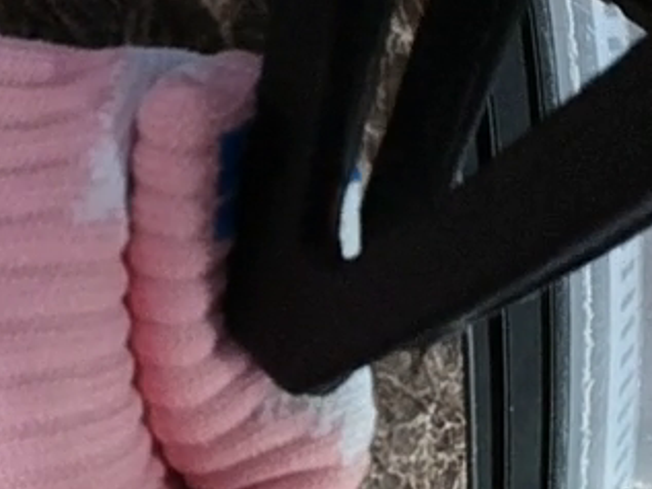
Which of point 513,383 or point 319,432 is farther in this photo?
point 513,383

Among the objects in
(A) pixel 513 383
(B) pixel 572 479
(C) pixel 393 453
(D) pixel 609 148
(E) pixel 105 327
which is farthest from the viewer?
(B) pixel 572 479

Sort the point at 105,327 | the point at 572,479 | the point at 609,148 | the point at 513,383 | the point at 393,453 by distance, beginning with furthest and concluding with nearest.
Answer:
the point at 572,479 > the point at 513,383 > the point at 393,453 > the point at 105,327 > the point at 609,148

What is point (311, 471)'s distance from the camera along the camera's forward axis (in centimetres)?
8.3

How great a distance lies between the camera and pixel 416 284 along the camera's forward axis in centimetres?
6.8

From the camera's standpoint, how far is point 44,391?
0.068 metres

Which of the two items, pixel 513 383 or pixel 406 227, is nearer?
pixel 406 227

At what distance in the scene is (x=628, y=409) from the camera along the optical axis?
0.249 m

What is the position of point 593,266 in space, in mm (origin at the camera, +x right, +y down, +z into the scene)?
(79, 8, 199)

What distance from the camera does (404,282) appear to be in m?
0.069

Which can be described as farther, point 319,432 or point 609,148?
point 319,432

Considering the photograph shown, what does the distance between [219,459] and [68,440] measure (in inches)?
0.71

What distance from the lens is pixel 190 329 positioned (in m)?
0.077

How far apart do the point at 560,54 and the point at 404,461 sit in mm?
114

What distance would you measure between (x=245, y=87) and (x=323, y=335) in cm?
2.9

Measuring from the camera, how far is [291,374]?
0.077 meters

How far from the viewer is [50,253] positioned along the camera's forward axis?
6.8 centimetres

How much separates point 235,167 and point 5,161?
2.5 cm

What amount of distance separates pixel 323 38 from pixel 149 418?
0.155 feet

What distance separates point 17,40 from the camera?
0.071 metres

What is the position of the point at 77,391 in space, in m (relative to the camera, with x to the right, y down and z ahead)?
(-0.026, 0.016, 0.071)

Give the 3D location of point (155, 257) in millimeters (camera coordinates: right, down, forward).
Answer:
(-19, 2, 76)

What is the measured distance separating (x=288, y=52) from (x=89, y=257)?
1.18 inches
